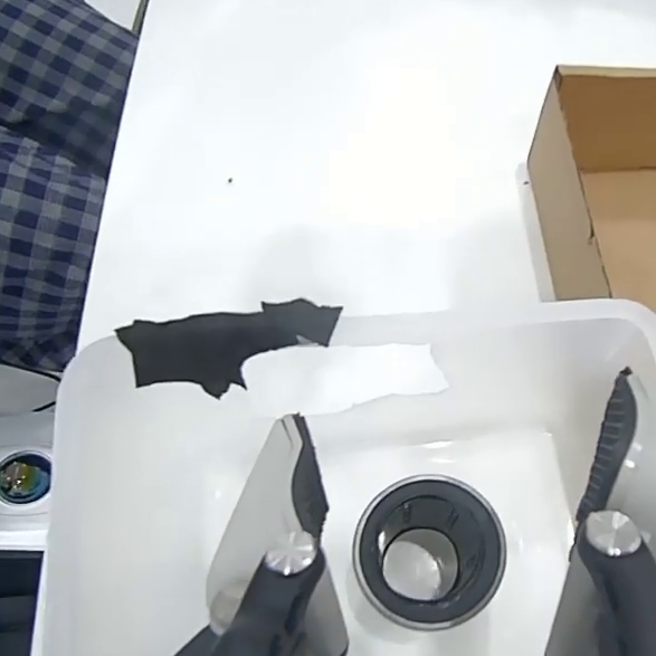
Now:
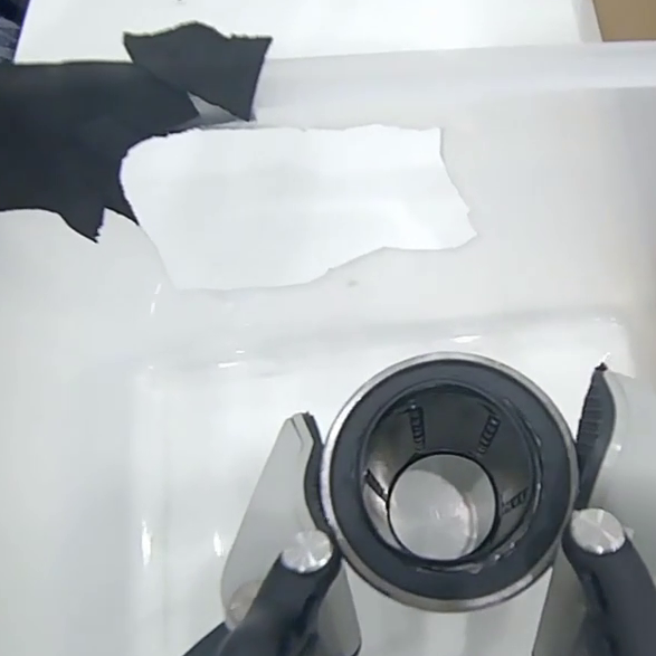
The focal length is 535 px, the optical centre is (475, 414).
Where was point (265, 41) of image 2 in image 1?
[339, 309]
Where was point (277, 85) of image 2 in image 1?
[341, 328]
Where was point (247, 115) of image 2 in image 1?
[326, 344]
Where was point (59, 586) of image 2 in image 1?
[155, 622]
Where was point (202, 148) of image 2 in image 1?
[294, 353]
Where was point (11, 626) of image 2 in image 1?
[132, 648]
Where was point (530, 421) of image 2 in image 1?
[478, 515]
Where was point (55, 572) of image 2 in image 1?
[152, 612]
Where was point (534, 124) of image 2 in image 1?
[484, 339]
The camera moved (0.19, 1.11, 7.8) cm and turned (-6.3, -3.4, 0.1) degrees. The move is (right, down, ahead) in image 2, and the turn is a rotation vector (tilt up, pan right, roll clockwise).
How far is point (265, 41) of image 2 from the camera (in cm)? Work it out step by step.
Same point in image 1: (339, 309)
Lens distortion: too large to triangulate
Depth by eye ≈ 8.5 cm
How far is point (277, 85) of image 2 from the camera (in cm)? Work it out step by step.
Same point in image 1: (341, 328)
Lens distortion: too large to triangulate
Depth by eye ≈ 8.9 cm
